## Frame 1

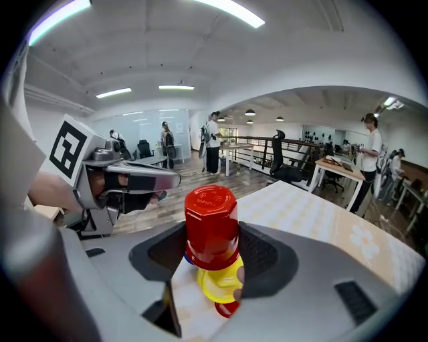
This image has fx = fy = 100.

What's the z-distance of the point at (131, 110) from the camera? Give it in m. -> 3.05
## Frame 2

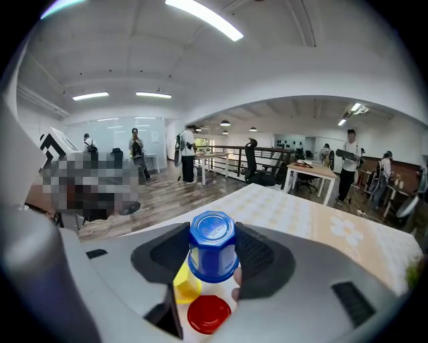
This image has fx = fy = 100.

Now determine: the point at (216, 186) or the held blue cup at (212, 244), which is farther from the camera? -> point at (216, 186)
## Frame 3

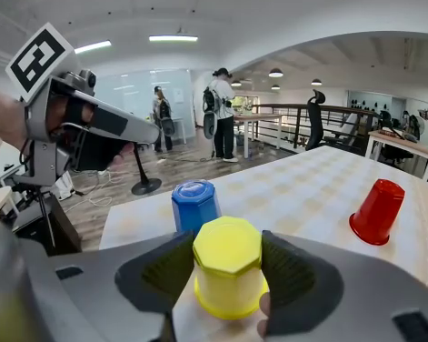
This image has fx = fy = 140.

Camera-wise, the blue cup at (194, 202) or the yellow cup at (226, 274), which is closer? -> yellow cup
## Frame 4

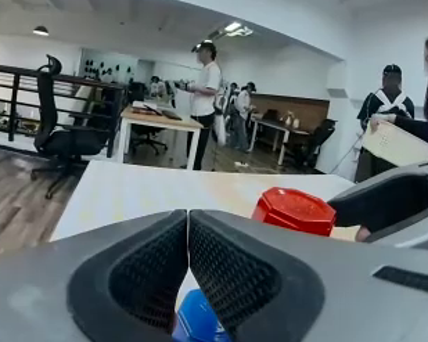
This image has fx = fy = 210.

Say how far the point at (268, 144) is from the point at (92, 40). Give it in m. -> 4.82
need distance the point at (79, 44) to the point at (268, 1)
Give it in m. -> 3.96
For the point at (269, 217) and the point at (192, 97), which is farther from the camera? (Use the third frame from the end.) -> point at (192, 97)
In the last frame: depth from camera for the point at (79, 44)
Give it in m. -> 3.40
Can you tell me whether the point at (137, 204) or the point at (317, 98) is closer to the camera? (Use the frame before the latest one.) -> point at (137, 204)
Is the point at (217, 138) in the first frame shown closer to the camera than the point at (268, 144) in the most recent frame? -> yes
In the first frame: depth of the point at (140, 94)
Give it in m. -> 2.92
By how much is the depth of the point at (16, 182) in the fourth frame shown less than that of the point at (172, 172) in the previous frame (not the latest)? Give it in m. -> 0.78
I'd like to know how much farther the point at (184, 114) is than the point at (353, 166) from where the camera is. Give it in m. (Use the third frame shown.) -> 4.14
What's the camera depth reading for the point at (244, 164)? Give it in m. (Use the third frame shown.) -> 2.23
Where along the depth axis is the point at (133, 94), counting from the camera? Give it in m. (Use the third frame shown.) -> 3.67
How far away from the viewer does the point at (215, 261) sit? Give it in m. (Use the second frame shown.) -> 0.08
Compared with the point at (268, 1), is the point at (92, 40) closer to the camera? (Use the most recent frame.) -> no
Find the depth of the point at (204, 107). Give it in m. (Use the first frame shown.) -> 4.29
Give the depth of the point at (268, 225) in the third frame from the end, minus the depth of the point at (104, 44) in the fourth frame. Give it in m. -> -3.31
